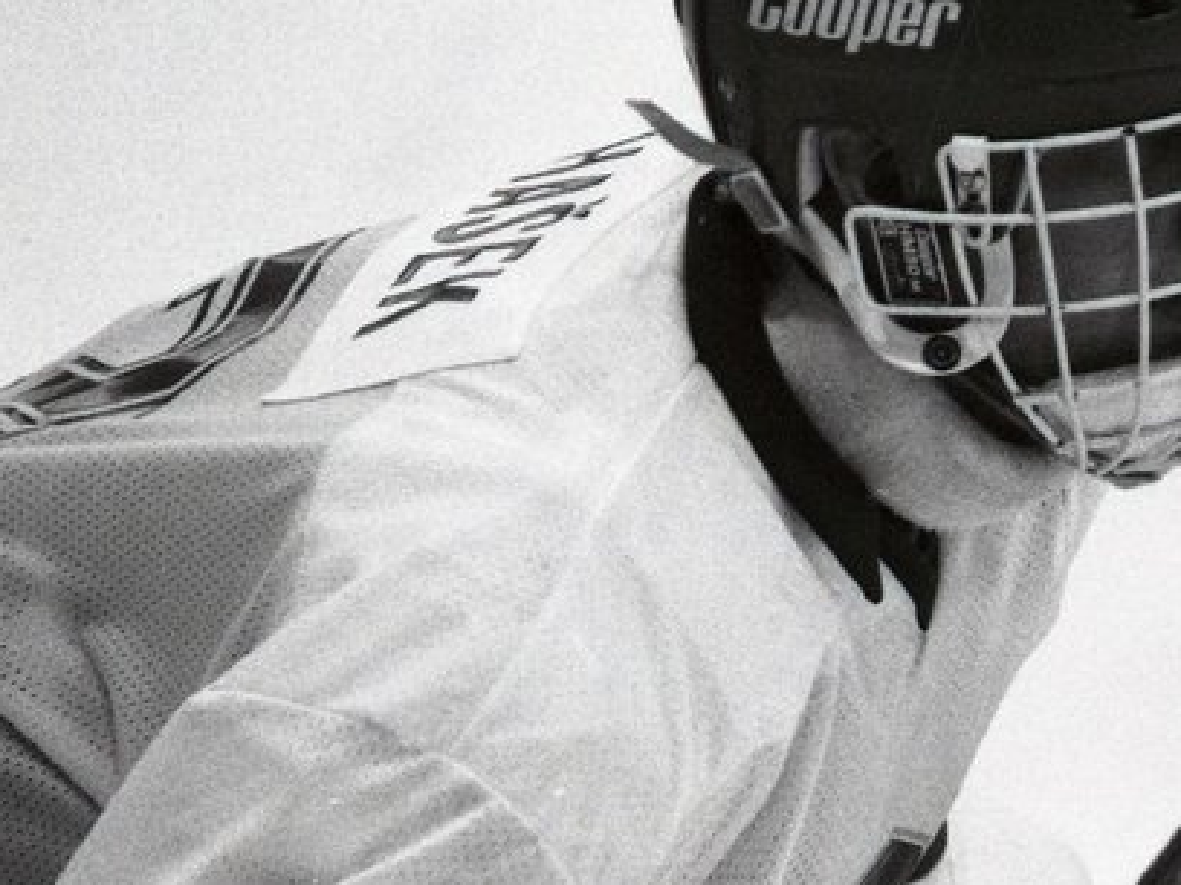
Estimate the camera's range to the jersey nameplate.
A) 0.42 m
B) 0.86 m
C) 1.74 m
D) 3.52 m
C) 1.74 m
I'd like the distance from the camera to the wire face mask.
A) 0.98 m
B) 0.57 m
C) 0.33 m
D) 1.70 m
D) 1.70 m
